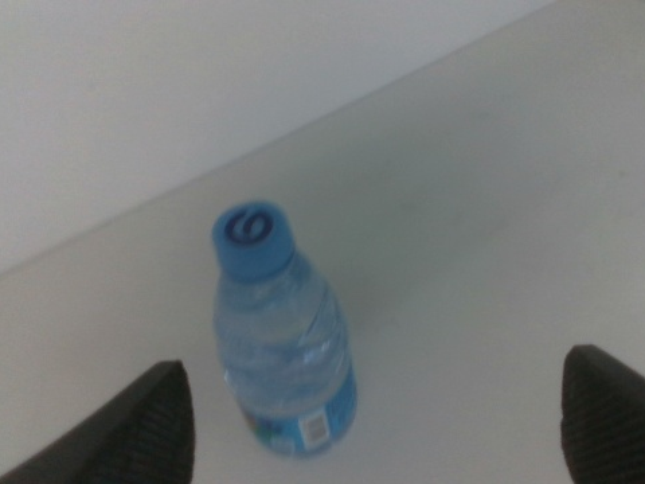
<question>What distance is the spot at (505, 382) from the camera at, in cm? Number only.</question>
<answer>36.8</answer>
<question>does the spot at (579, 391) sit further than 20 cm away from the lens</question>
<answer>no</answer>
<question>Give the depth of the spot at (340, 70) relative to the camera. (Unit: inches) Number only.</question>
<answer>20.8</answer>
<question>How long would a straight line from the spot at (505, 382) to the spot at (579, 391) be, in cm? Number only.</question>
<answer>27.5</answer>
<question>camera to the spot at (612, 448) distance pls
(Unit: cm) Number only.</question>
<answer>9.7</answer>
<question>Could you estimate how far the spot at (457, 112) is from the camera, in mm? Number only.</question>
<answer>558</answer>
